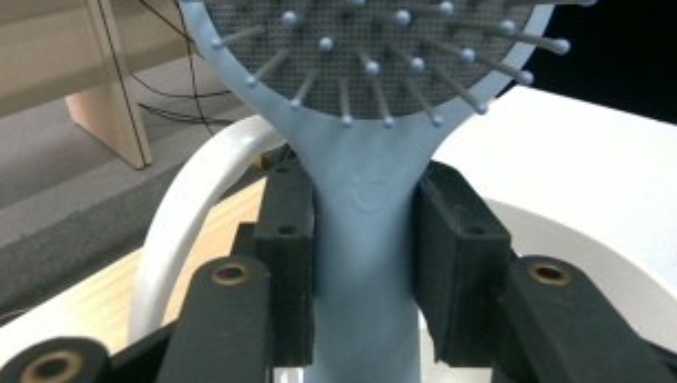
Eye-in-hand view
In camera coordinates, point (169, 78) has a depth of 2.23 m.
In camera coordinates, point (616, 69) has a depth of 0.48 m.
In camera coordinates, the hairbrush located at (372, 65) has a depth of 0.08 m.
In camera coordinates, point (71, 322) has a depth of 0.29 m.
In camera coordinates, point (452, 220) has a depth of 0.08 m.
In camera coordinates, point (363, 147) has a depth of 0.09 m.
